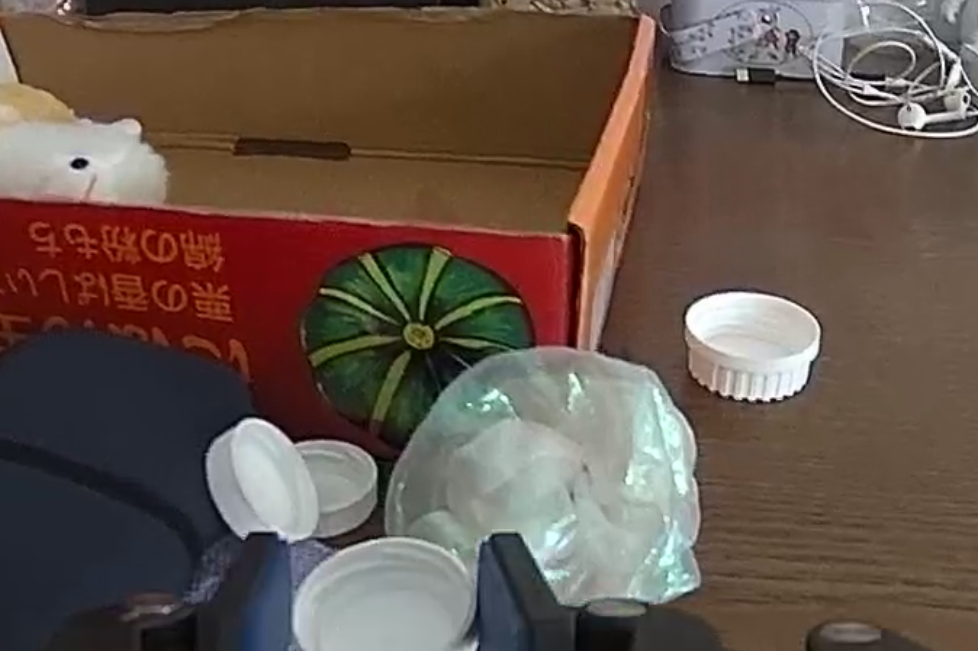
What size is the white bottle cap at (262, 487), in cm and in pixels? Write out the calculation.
Physical size: about 2.8 cm
Endpoints: (232, 427), (289, 539)
Size in pixels = sqrt((289 - 232)^2 + (539 - 427)^2) = 126 px
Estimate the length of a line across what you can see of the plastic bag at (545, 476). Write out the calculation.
Physical size: about 6.0 cm
Endpoints: (392, 476), (694, 476)
Size in pixels = 694 - 392 = 302 px
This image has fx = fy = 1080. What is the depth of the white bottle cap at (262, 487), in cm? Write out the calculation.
Depth = focal length * physical size / size in pixels = 1080 * 2.8 / 126 = 24.0 cm
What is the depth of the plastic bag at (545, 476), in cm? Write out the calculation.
Depth = focal length * physical size / size in pixels = 1080 * 6.0 / 302 = 21.5 cm
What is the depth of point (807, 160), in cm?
47.6
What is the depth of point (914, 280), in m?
0.368
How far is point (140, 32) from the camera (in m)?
0.504
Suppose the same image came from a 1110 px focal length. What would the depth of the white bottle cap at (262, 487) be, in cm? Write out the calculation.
Depth = focal length * physical size / size in pixels = 1110 * 2.8 / 126 = 24.7 cm
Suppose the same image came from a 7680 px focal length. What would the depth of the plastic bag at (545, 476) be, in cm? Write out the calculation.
Depth = focal length * physical size / size in pixels = 7680 * 6.0 / 302 = 152.6 cm
